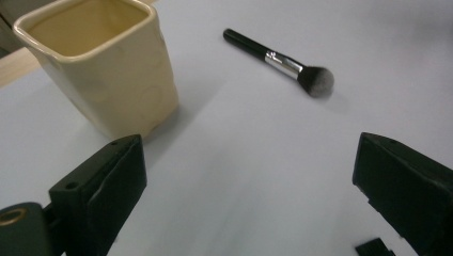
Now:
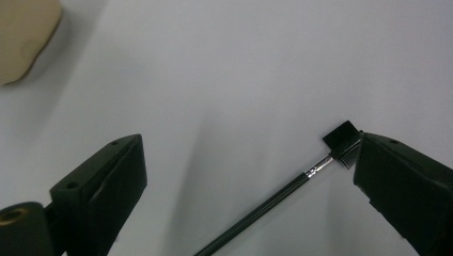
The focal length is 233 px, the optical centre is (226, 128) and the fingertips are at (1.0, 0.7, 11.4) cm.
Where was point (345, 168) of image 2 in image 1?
out of view
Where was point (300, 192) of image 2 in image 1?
out of view
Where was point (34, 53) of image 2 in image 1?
[152, 128]
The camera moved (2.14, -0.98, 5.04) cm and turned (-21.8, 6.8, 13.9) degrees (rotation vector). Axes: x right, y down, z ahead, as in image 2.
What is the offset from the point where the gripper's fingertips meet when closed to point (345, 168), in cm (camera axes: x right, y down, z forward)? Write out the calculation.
Same point in image 1: out of view, so can't triangulate
Depth ~ 15.2 cm
Right of the camera = (x - centre x) * depth / focal length = (345 - 226) * 15.2 / 233 = 7.8 cm
Down from the camera = (y - centre y) * depth / focal length = (168 - 128) * 15.2 / 233 = 2.6 cm
Offset = (right, down, depth) - fingertips = (7.8, 2.6, 15.2) - (1.0, 0.7, 11.4) = (6.8, 1.9, 3.8) cm
Between the fingers? no
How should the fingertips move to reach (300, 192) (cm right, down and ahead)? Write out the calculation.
Same point in image 1: out of view, so can't triangulate
Depth ~ 14.8 cm
Right of the camera = (x - centre x) * depth / focal length = (300 - 226) * 14.8 / 233 = 4.7 cm
Down from the camera = (y - centre y) * depth / focal length = (192 - 128) * 14.8 / 233 = 4.1 cm
Offset = (right, down, depth) - fingertips = (4.7, 4.1, 14.8) - (1.0, 0.7, 11.4) = (3.7, 3.4, 3.4) cm
Between the fingers? no
